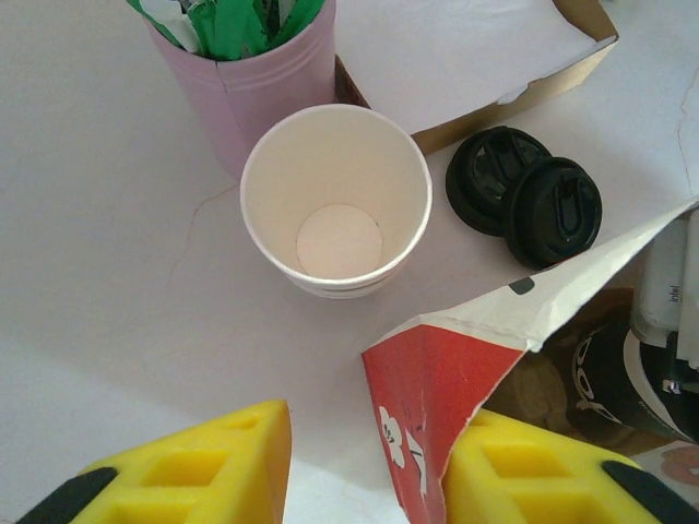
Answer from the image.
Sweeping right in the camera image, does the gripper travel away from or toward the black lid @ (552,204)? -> toward
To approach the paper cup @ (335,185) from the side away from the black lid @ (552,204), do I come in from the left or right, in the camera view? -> left
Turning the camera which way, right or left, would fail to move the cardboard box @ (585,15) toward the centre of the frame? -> left
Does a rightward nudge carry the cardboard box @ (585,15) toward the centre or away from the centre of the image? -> away from the centre
